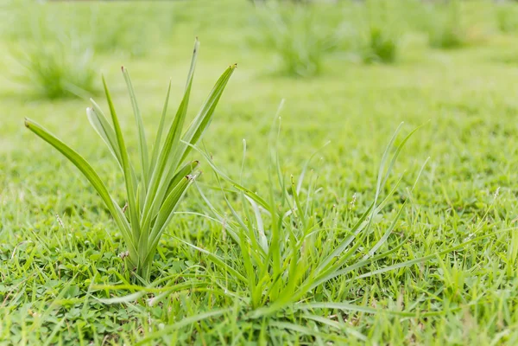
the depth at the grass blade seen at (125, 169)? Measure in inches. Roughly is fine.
23 in.

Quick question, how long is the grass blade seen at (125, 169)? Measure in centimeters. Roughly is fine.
18 cm or so.

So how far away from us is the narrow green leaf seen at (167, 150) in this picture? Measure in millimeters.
595 mm, roughly.

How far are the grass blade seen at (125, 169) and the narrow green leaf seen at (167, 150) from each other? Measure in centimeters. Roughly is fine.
Best guess: 4 cm.

